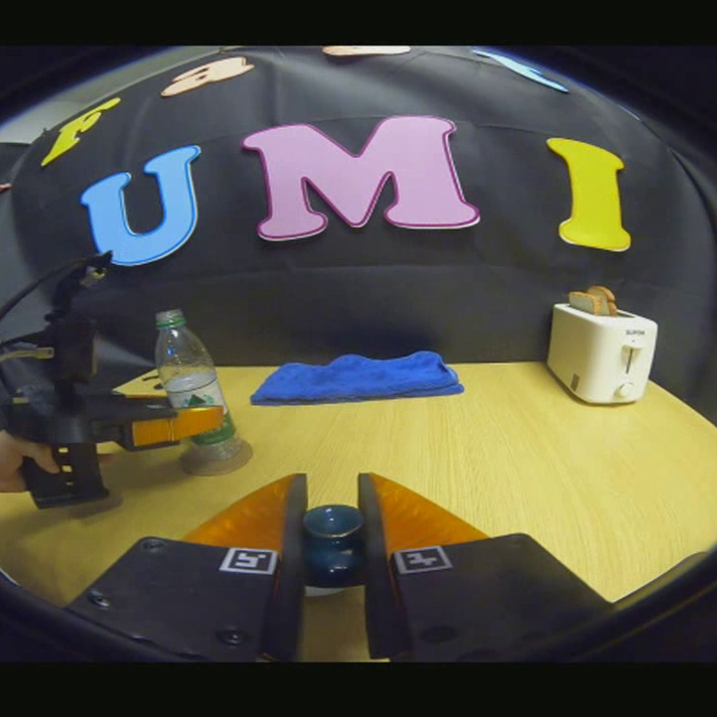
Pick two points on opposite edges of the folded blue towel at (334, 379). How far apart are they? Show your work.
Actual size ≈ 34.7 cm
Edges: (261, 385), (455, 370)
Apparent size = √((455 - 261)² + (385 - 370)²) = 195 px
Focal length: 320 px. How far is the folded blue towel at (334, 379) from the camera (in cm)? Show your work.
Distance from the camera = focal length × actual size / apparent size = 320 × 34.7 / 195 = 56.9 cm
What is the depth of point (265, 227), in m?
0.518
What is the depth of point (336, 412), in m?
0.492
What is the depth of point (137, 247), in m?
0.545
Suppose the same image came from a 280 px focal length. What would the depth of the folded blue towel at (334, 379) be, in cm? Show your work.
Distance from the camera = focal length × actual size / apparent size = 280 × 34.7 / 195 = 49.8 cm
